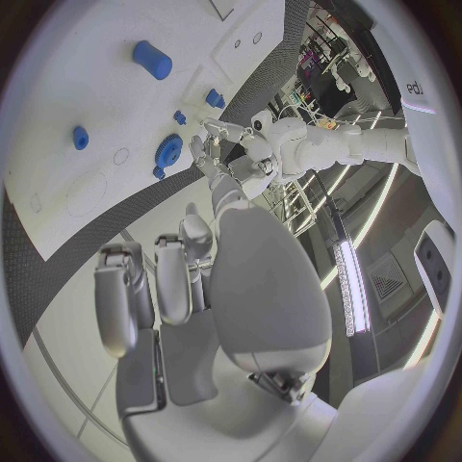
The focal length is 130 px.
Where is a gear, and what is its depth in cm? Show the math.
Pixel: (169, 150)
Endpoints: (159, 166), (179, 136)
Apparent size = √((179 - 159)² + (166 - 136)²) = 36 px
True size ≈ 6.0 cm
Depth = focal length · true size / apparent size = 130 · 6.0 / 36 = 21.7 cm
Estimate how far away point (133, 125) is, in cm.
11.8
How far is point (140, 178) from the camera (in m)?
0.210
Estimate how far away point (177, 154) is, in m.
0.230
